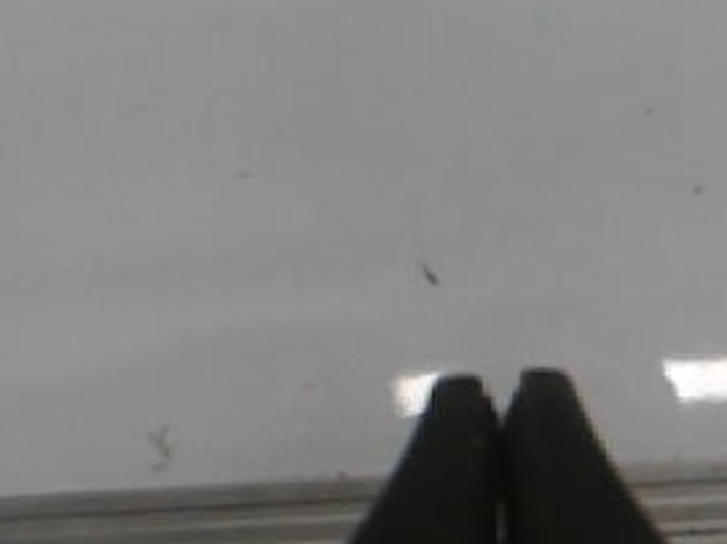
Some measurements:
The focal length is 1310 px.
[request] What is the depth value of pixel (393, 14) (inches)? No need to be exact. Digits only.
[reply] 7
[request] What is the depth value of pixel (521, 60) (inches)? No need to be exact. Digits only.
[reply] 7
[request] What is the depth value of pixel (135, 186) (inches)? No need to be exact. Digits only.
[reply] 7
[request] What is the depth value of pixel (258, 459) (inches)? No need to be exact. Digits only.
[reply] 7
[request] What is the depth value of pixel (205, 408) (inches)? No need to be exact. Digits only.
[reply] 7
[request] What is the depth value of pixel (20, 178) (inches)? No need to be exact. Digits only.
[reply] 7
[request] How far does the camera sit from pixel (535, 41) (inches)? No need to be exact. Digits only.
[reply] 7
